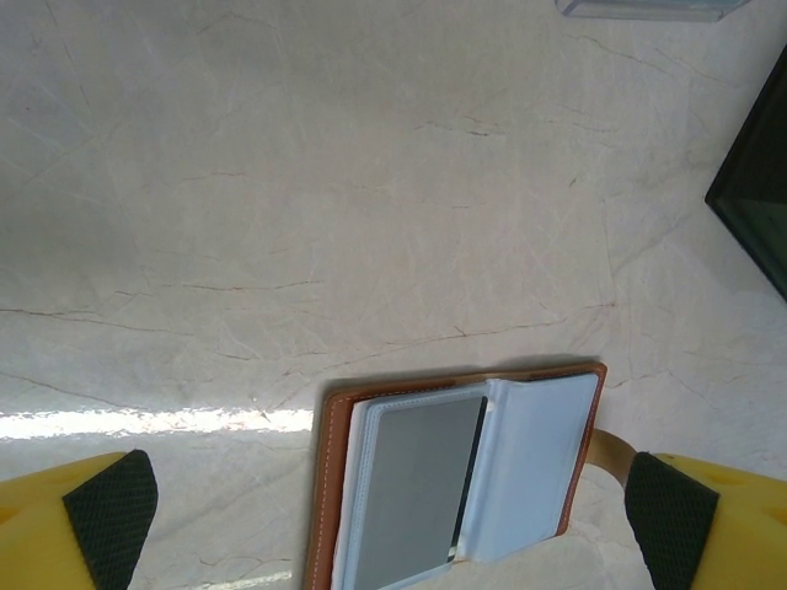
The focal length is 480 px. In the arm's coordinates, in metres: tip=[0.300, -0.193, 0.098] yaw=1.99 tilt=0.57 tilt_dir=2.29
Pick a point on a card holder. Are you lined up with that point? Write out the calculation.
Card holder: pixel (529, 455)
Spot straight below the gripper: (261, 343)
Offset right in the picture ≈ 0.119 m
Offset up in the picture ≈ -0.080 m
Picture right, in the arm's axes = (cos(yaw), sin(yaw)) = (cos(1.99), sin(1.99)) = (-0.407, 0.913)
Picture up, in the arm's axes = (-sin(yaw), cos(yaw)) = (-0.913, -0.407)
Move = offset right × picture right + offset up × picture up = 0.119 × (-0.407, 0.913) + (-0.080) × (-0.913, -0.407) = (0.025, 0.141) m
New position = tip + move = (0.300, -0.193) + (0.025, 0.141) = (0.325, -0.052) m
Distance to move = √(0.025² + 0.141²) = 0.143 m
Lined up (within 0.02 m)? 0.143 ≥ 0.02, so no
